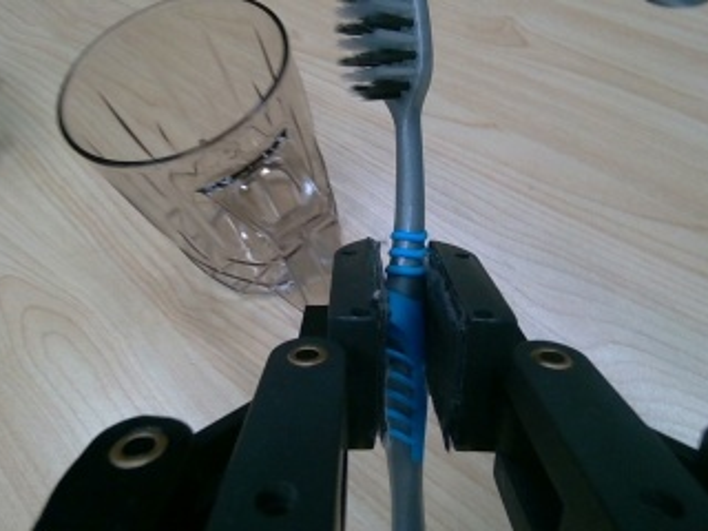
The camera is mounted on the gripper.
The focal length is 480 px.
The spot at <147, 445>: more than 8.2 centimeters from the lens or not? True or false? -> False
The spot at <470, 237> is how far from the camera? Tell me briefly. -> Depth: 22.1 centimeters.
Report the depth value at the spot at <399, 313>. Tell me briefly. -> Looks like 9.5 centimeters.
